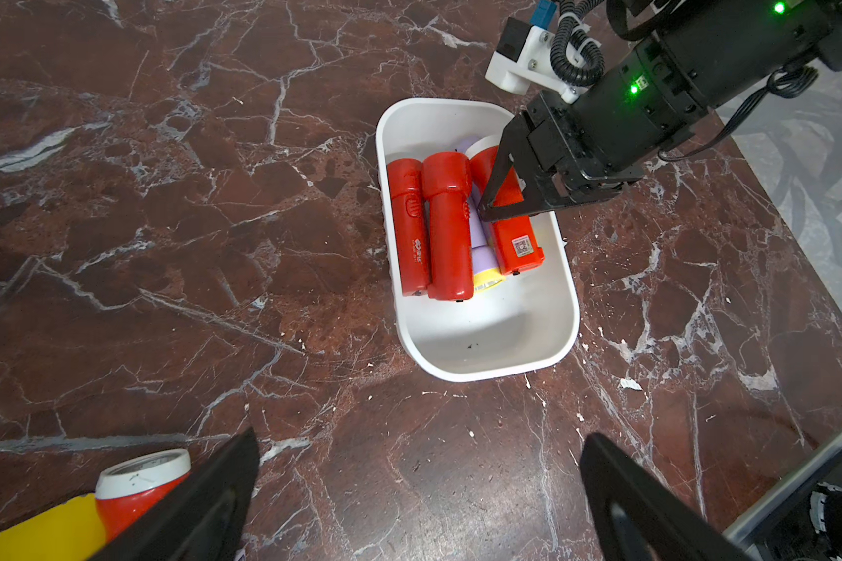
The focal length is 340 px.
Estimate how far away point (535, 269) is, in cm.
34.3
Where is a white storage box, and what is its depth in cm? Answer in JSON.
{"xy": [501, 333], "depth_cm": 33.9}
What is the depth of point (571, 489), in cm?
31.2
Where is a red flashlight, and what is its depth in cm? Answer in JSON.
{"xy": [445, 176], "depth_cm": 29.3}
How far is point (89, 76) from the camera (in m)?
0.317
